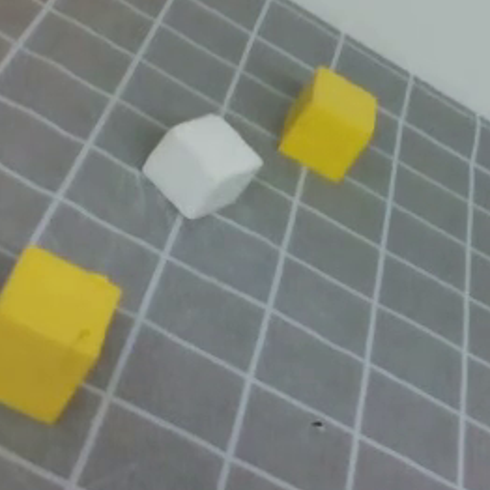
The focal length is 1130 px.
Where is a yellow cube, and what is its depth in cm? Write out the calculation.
Position in the image: (38, 345)
Edges: (8, 404), (75, 268)
Size in pixels = √((75 − 8)² + (404 − 268)²) = 152 px
Physical size ≈ 4.6 cm
Depth = focal length × physical size ÷ size in pixels = 1130 × 4.6 ÷ 152 = 34.2 cm
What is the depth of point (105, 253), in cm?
43.0
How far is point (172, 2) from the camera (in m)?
0.58
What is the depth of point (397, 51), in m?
0.66
